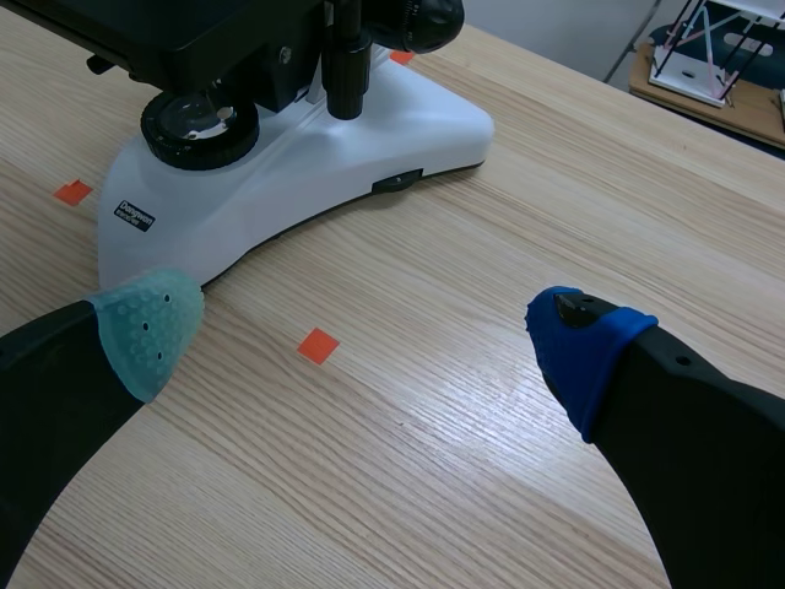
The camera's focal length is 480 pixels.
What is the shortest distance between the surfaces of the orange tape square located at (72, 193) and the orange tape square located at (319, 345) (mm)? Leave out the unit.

198

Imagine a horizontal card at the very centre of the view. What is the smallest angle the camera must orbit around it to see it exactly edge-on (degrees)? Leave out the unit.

59

